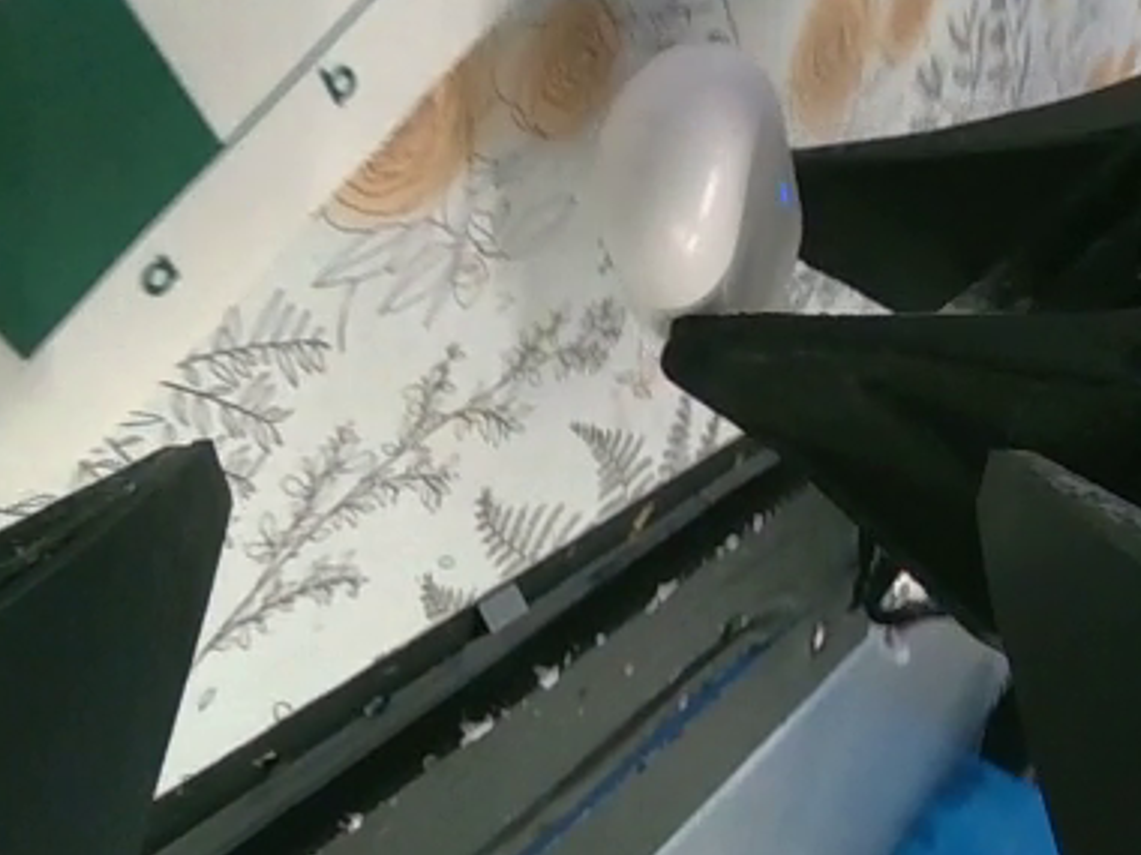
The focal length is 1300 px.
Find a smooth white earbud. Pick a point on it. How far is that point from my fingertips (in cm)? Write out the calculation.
Where the fingertips would meet: at (593, 473), depth ≈ 14.9 cm
Smooth white earbud: at (698, 205), depth ≈ 20.1 cm
Ahead = object depth − fingertip depth = 20.1 − 14.9 = 5.2 cm
Right of the fingertips ≈ 1.5 cm
Down from the fingertips ≈ -3.5 cm
Distance = √(ahead² + right² + down²) = √(5.2² + 1.5² + (-3.5)²) = 6.4 cm
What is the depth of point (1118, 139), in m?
0.22
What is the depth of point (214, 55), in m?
0.16
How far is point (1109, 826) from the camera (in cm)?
10.9
